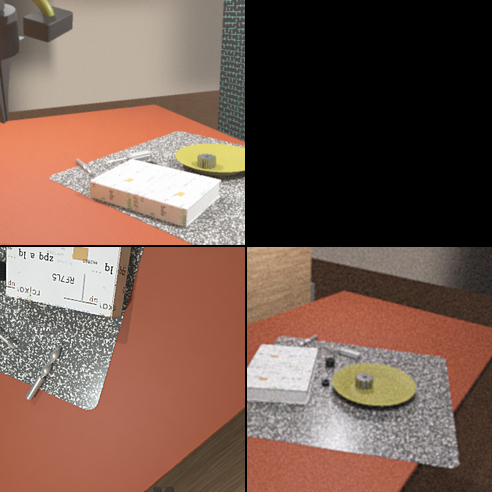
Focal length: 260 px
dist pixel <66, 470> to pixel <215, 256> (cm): 32
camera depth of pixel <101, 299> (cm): 26
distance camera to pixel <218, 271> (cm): 24
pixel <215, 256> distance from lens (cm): 24
